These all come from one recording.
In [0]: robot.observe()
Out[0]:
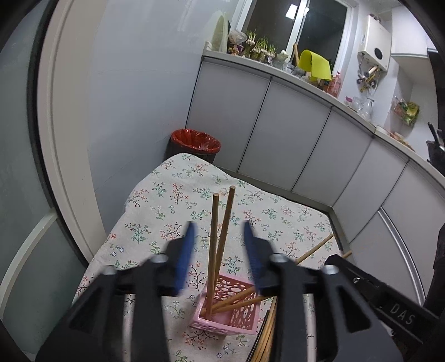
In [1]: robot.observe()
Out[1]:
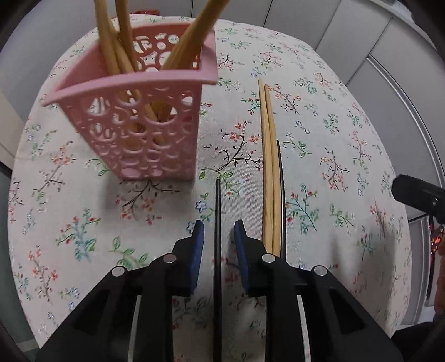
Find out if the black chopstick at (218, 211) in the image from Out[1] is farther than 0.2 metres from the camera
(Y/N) N
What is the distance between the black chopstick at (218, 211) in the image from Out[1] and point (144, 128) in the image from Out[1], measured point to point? Between the black chopstick at (218, 211) in the image from Out[1] and point (144, 128) in the image from Out[1], the distance is 0.083 metres.
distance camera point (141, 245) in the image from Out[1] Point (141, 245) in the image from Out[1] appears at a camera distance of 0.113 metres.
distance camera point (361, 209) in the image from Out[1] Relative to the camera, point (361, 209) in the image from Out[1] sits at a depth of 0.151 metres.
